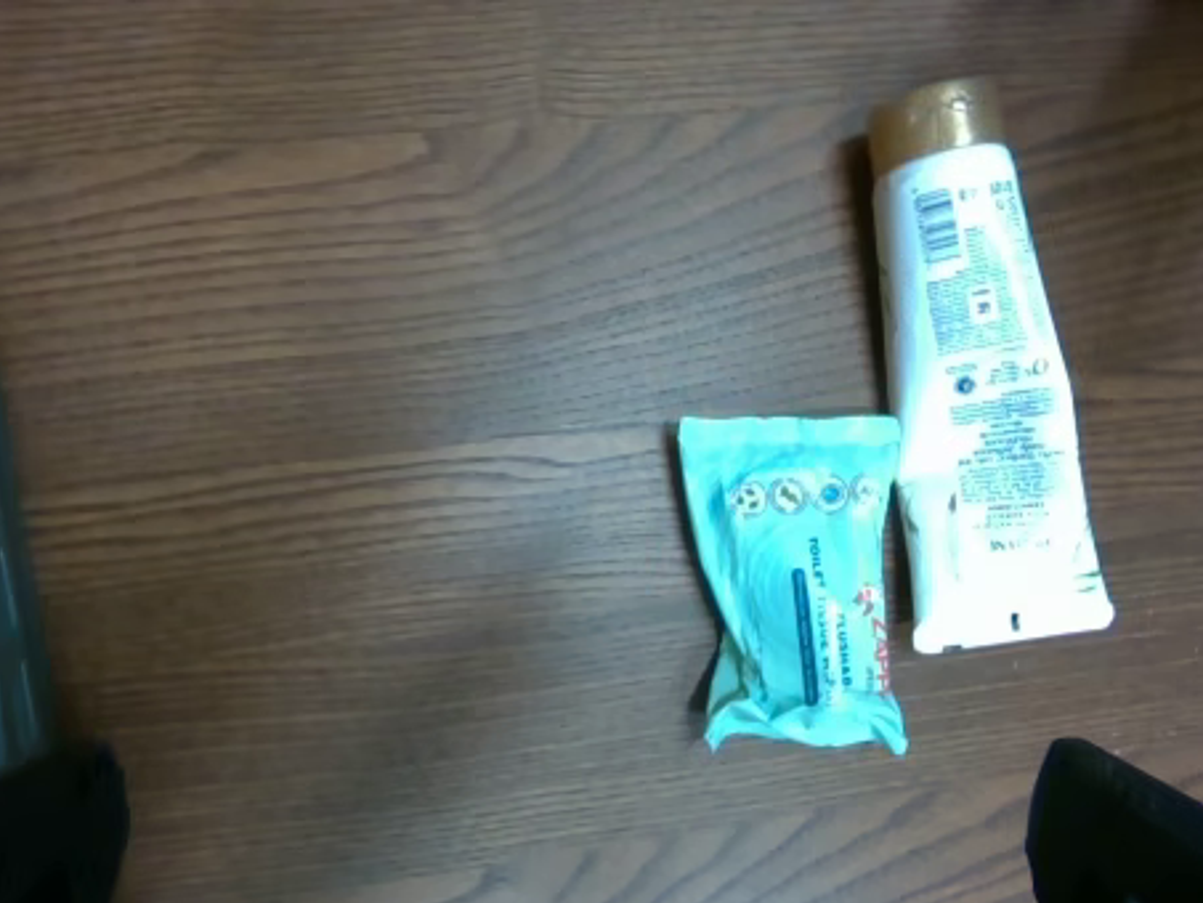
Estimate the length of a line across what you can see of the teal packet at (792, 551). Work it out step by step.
Actual size ≈ 12.1 cm
Edges: (789, 418), (797, 742)
Apparent size = √((797 - 789)² + (742 - 418)²) = 324 px
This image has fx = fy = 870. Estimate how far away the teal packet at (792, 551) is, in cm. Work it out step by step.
Distance from the camera = focal length · actual size / apparent size = 870 · 12.1 / 324 = 32.5 cm
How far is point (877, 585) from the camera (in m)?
0.32
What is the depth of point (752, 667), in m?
0.32
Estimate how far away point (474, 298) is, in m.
0.34
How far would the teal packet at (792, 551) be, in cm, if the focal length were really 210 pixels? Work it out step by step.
Distance from the camera = focal length · actual size / apparent size = 210 · 12.1 / 324 = 7.8 cm
